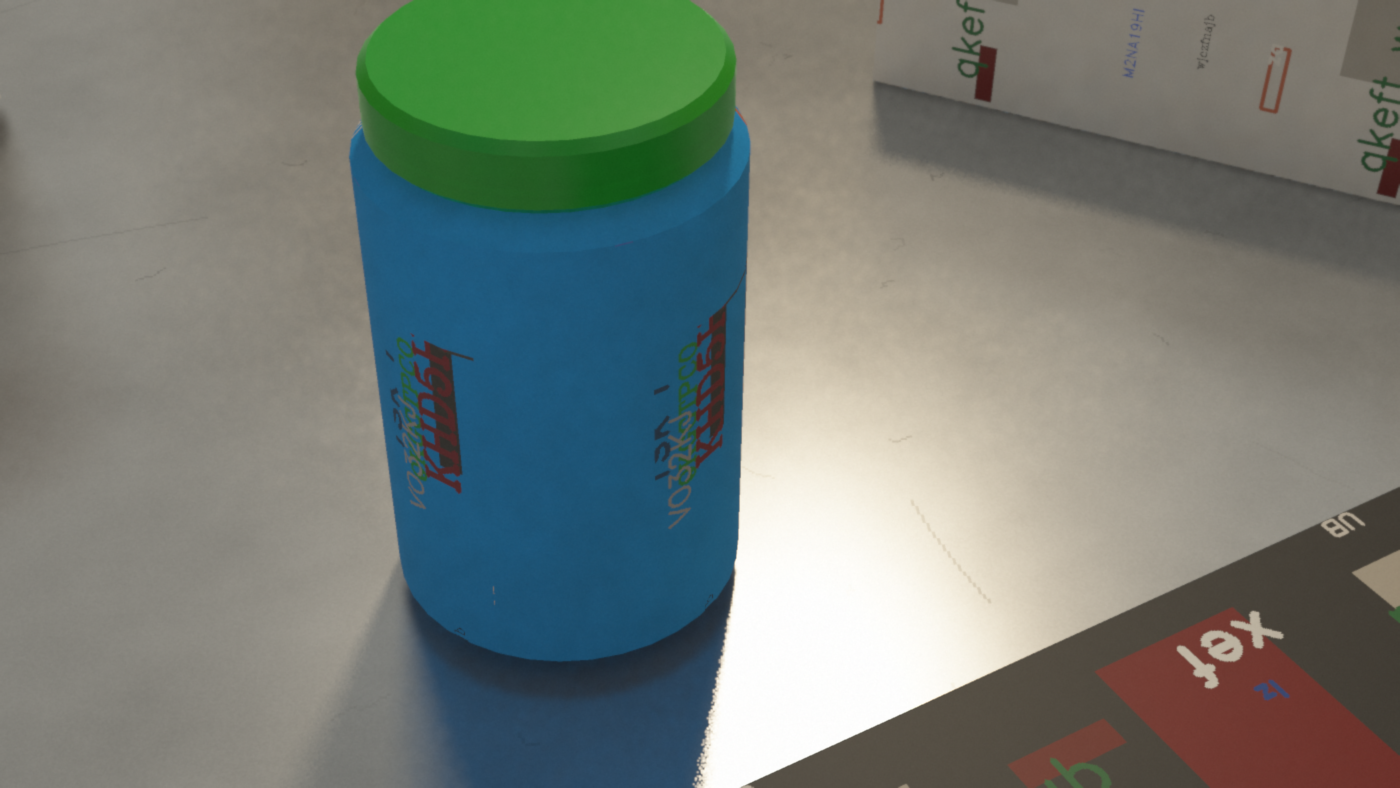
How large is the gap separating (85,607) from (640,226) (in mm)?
170

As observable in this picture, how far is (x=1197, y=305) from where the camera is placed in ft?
1.679

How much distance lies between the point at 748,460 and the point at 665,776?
4.01 inches

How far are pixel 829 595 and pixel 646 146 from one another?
0.135 m

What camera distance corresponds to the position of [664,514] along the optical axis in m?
0.380

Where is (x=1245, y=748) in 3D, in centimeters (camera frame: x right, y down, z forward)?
(10.6, 6.9, 35.9)

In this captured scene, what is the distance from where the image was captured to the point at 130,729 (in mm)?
389

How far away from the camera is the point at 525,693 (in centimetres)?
39.8

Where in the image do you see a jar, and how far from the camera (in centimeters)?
[557, 312], 34.0 centimeters

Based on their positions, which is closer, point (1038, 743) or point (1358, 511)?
point (1038, 743)

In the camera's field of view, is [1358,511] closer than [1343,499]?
Yes

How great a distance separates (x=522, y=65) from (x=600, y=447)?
0.075 m

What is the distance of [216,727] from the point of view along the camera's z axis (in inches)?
15.33

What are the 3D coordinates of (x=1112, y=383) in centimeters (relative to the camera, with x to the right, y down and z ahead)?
(10.8, -0.3, 48.4)

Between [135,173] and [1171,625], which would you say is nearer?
[1171,625]

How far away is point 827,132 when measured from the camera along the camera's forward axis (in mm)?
583

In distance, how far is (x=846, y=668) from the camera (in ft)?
1.326

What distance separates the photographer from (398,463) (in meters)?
0.387
